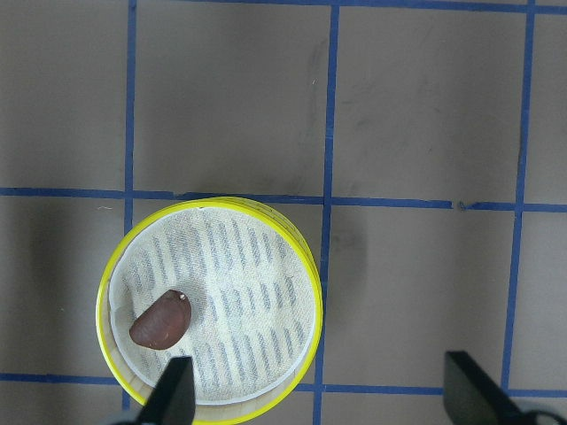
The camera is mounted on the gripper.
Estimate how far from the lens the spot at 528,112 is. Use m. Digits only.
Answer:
0.499
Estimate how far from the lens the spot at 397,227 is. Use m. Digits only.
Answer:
0.508
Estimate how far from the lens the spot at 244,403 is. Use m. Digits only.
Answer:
0.422
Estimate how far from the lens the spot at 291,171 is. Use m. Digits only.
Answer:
0.503
